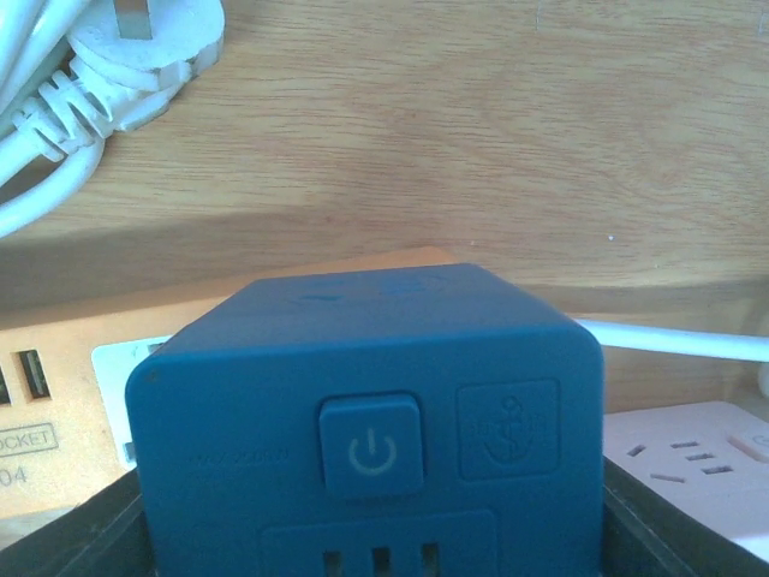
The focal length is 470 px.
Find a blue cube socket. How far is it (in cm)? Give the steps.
Pixel: (361, 409)
Endpoints: (130, 420), (601, 420)
Span in pixels = 601 - 130 = 471 px
Real span ≈ 6.1 cm
Depth = focal length · real span / span in pixels = 470 · 6.1 / 471 = 6.1 cm
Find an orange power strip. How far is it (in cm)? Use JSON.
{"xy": [60, 385], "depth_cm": 11.4}
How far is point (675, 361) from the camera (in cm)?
15.8
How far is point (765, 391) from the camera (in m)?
0.154
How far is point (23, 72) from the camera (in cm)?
9.2
